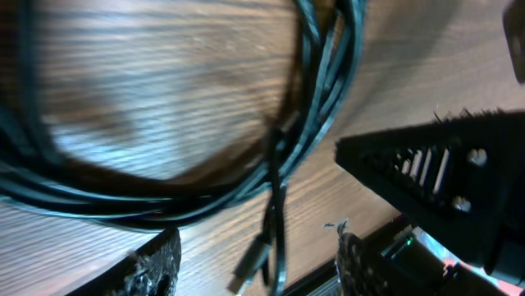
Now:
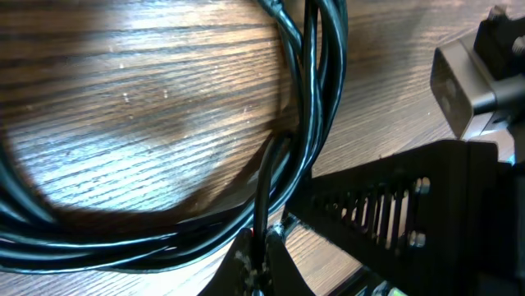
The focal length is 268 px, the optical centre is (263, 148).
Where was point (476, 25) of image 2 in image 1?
[497, 24]
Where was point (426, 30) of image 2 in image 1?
[452, 23]
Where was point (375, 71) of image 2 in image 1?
[401, 55]
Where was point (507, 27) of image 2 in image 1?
out of view
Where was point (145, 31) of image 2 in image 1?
out of view
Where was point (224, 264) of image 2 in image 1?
on the gripper
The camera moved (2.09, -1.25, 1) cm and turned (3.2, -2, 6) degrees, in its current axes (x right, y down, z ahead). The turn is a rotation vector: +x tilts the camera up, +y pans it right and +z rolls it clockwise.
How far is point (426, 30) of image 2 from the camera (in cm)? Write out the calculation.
Same point in image 1: (452, 23)
Lens distortion: small
Corrected for the turn = (452, 23) rotated by (-3.2, 2, -6) degrees = (448, 19)
Parallax in x = 448 - 426 = 22 px
Pixels from centre = 448 - 263 = 185 px
Depth = (focal length × move right - pixels from centre × move ahead) / parallax = (268 × 2.09 - 185 × 1) / 22 = (560.12 - 185) / 22 = 375.12 / 22 = 17.1 cm
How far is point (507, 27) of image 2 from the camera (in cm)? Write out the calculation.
Same point in image 1: out of view, so can't triangulate
Depth ≈ 11.5 cm
